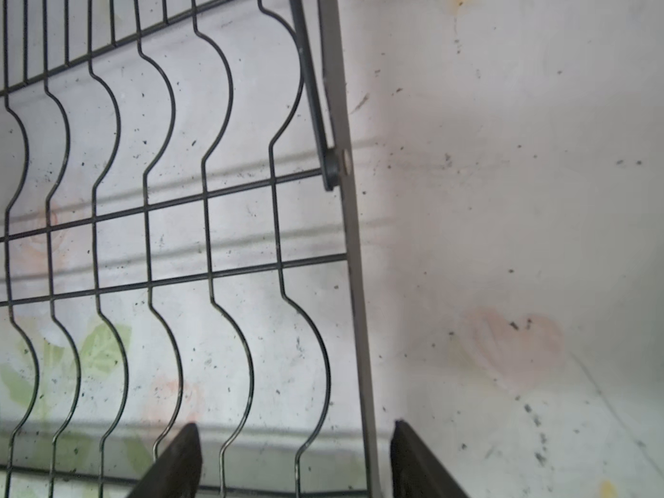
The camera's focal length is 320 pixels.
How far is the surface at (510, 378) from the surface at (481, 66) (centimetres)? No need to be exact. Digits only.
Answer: 13
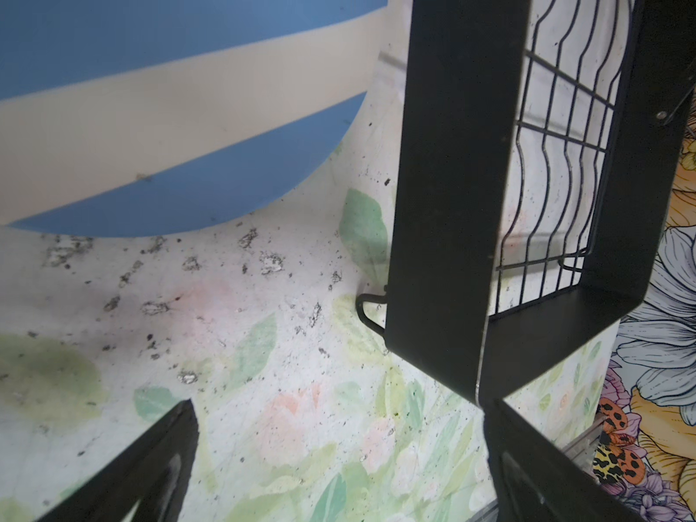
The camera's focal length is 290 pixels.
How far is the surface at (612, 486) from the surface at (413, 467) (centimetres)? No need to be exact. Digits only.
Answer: 64
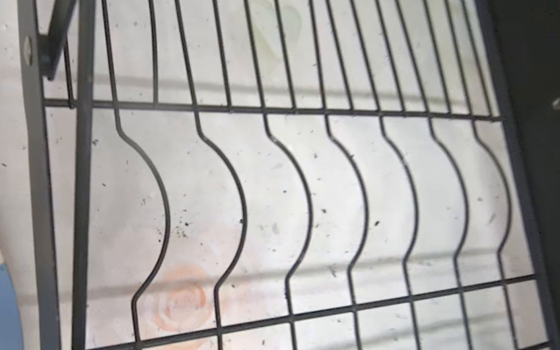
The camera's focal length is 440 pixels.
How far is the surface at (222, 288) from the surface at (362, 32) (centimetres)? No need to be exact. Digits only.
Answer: 17
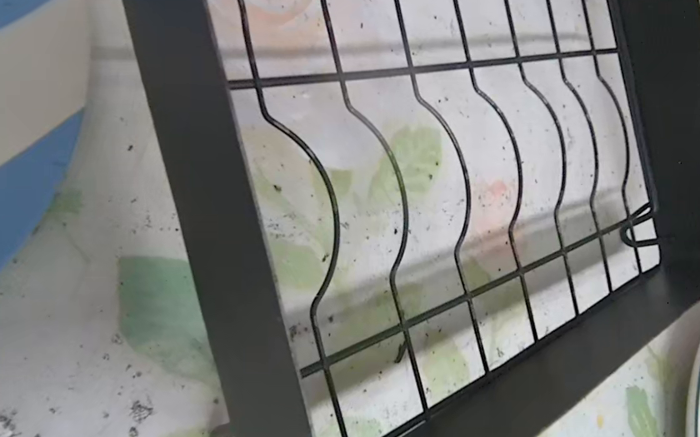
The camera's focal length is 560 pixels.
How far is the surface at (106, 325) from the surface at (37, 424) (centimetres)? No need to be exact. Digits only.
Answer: 3
